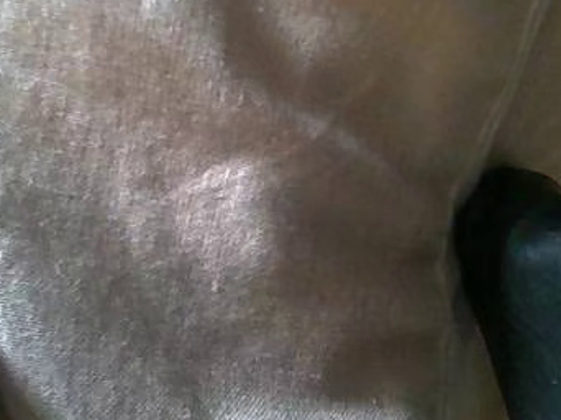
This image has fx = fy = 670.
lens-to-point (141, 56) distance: 6 centimeters.
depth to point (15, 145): 6 centimeters.
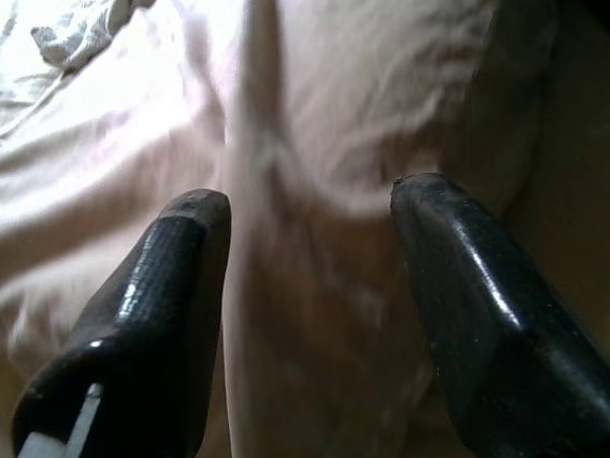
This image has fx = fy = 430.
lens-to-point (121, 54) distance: 35 centimeters.
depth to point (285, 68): 24 centimeters.
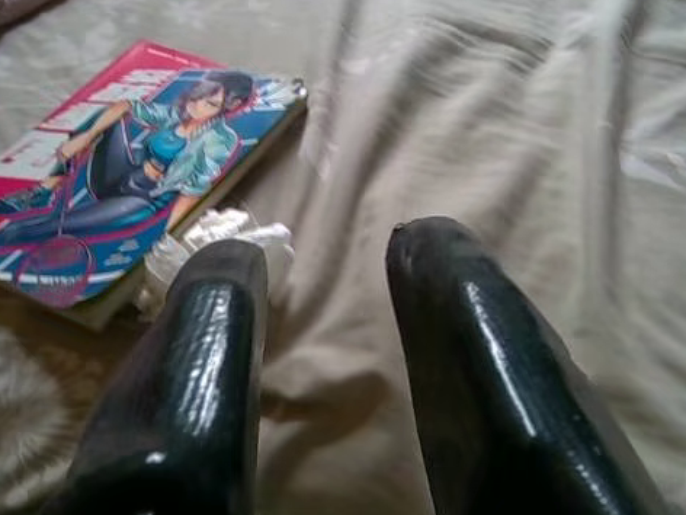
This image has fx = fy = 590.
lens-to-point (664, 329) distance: 30 centimeters.
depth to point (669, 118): 38 centimeters.
